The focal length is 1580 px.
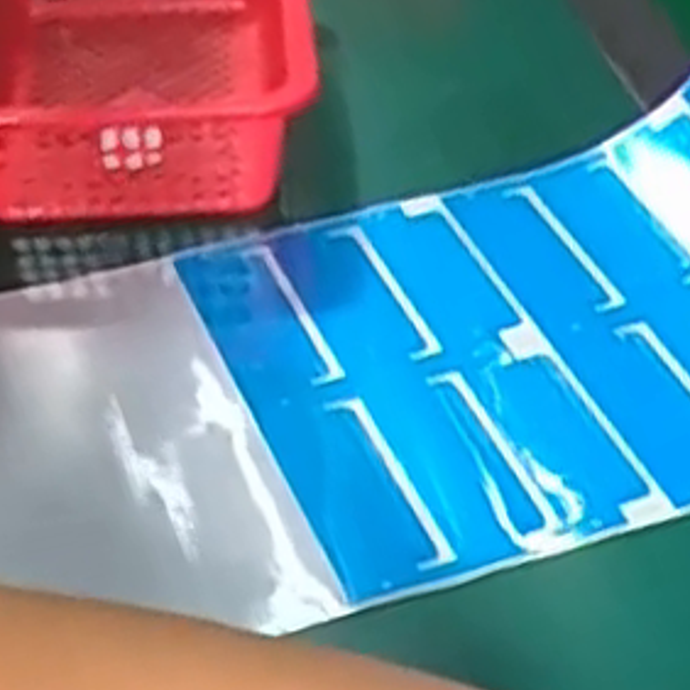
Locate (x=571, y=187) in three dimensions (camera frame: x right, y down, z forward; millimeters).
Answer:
(92, -63, 648)

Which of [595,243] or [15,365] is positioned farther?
[595,243]

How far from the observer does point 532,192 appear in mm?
643

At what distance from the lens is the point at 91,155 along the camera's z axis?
0.59 m

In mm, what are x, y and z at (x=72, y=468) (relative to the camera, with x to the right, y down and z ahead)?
(-99, 45, 573)

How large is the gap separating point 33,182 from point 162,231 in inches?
2.04

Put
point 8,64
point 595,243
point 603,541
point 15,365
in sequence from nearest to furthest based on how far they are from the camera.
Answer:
point 603,541, point 15,365, point 595,243, point 8,64

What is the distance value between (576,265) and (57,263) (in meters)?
0.20

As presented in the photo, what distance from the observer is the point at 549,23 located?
71.3cm

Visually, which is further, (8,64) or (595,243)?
(8,64)

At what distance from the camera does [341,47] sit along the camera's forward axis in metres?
0.71

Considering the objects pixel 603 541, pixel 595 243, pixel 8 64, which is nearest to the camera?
pixel 603 541

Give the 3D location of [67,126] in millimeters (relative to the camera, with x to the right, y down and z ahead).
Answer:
(-98, -77, 567)

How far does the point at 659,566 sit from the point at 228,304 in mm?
224

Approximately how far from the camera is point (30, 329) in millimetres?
567

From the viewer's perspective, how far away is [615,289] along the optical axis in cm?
60.1

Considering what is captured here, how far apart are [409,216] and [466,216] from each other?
23mm

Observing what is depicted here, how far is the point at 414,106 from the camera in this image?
0.66m

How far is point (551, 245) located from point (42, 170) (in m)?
0.20

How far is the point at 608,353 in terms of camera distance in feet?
1.90

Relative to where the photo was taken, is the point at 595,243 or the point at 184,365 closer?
the point at 184,365

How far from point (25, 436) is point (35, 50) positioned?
220 mm

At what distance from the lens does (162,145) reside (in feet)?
1.93
